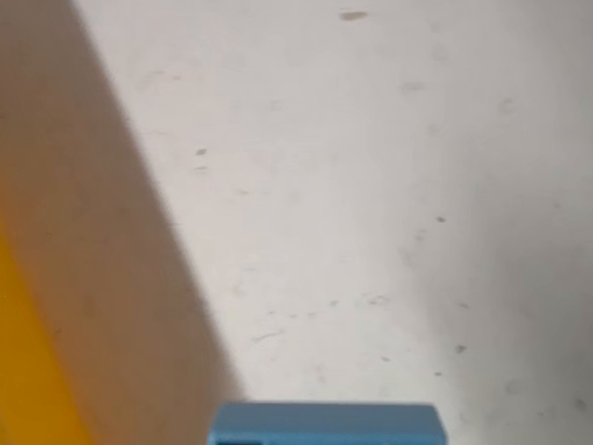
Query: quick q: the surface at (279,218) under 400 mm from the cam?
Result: Yes.
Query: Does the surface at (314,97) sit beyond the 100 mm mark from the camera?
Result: Yes.
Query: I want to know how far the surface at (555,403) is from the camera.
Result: 182 mm.
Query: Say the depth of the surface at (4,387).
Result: 149 mm.
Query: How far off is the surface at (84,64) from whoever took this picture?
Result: 200 mm.
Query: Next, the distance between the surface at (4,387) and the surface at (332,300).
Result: 94 mm.
